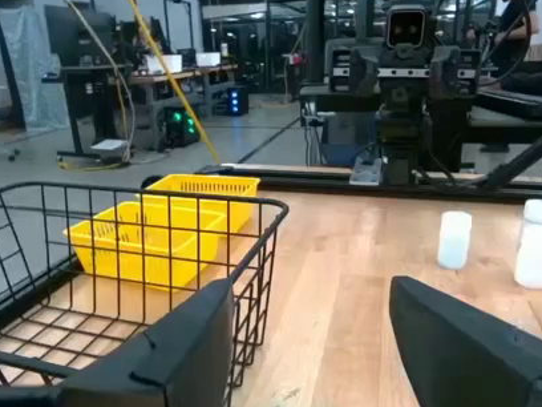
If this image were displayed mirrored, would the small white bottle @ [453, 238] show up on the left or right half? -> left
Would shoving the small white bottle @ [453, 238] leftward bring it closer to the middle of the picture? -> yes
